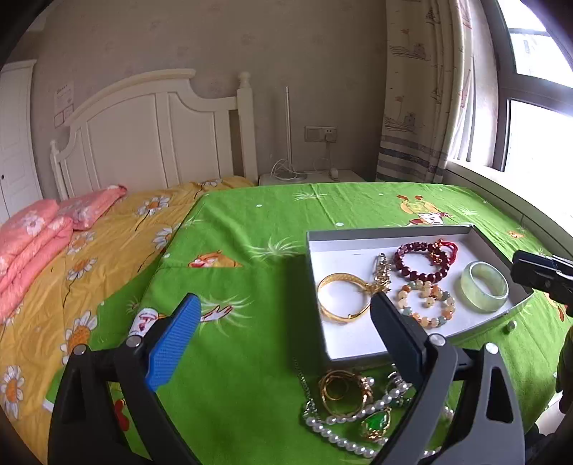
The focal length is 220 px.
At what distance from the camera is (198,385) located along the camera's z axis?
0.464ft

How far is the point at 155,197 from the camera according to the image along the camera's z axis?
971mm

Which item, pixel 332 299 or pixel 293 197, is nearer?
pixel 332 299

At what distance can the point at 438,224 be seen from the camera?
1.127ft

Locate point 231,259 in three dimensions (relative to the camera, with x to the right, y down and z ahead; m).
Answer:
(-0.071, 0.032, 0.283)

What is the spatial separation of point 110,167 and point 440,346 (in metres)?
1.543

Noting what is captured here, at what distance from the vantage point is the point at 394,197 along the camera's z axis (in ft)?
1.475

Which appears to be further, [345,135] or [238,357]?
[345,135]

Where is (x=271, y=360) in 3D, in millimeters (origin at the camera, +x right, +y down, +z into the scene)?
(-12, 106, 166)

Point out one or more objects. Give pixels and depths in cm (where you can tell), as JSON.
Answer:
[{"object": "tray", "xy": [358, 236], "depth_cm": 28.1}, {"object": "loose pearl necklace", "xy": [331, 420]}]

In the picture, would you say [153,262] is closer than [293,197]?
No

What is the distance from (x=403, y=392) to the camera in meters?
0.121

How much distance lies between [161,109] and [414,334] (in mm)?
1288

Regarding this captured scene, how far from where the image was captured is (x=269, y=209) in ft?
1.349

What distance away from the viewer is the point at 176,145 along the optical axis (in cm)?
100.6

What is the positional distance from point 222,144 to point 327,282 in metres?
1.026

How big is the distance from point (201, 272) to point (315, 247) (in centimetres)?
14.9

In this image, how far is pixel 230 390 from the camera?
14.1 cm
